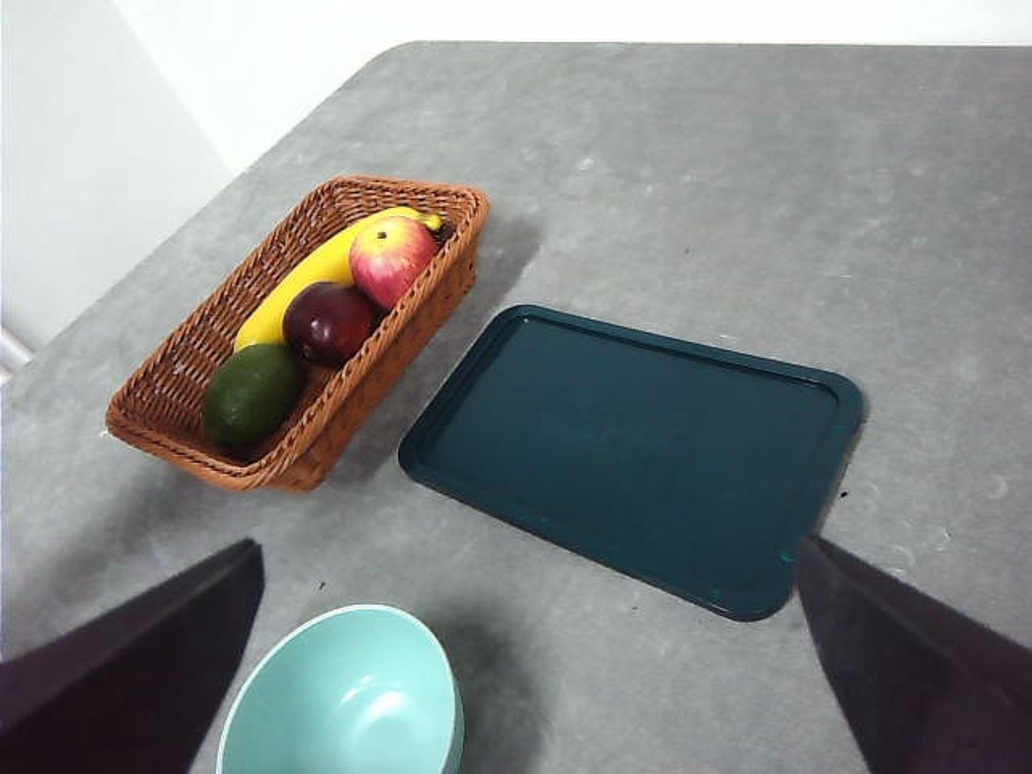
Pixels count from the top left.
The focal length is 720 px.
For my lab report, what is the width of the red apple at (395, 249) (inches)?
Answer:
2.7 inches
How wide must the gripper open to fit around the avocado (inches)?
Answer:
2.3 inches
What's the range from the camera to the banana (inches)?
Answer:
22.9 inches
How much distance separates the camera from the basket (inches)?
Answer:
21.8 inches
